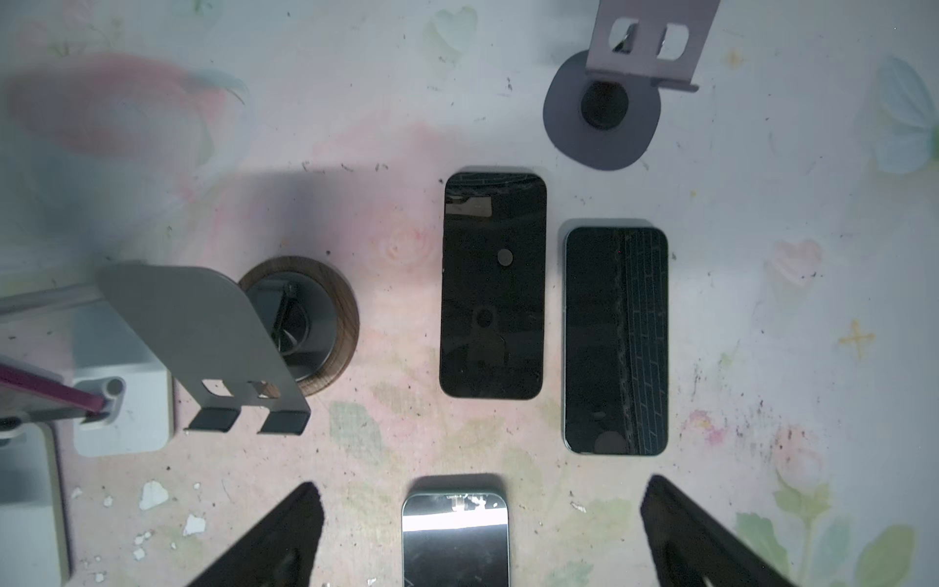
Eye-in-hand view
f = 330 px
Moving straight along its axis, the tool tip reaches the level of the black phone @ x=491, y=285 after 15 centimeters.
To reach the black phone @ x=491, y=285, the hand has to go right.
